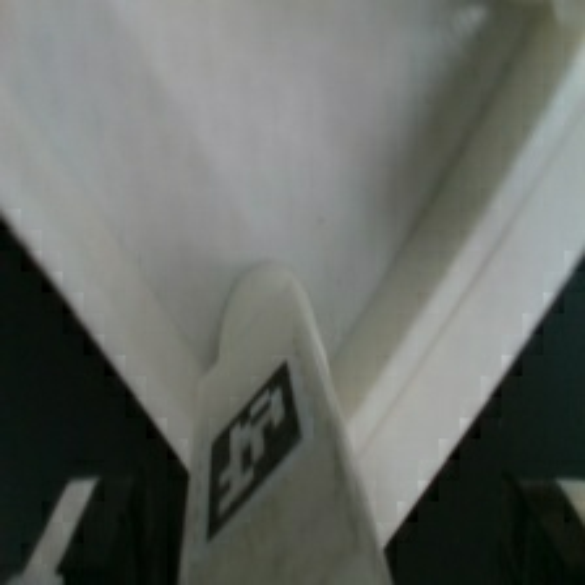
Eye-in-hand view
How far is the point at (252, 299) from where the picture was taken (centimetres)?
12.5 cm

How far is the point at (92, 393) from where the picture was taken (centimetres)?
13.8 cm

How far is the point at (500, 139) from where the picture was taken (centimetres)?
12.5 cm

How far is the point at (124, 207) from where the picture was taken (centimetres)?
12.6 cm

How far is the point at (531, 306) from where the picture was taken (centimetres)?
12.3 cm

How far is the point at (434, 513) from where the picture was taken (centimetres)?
16.6 cm

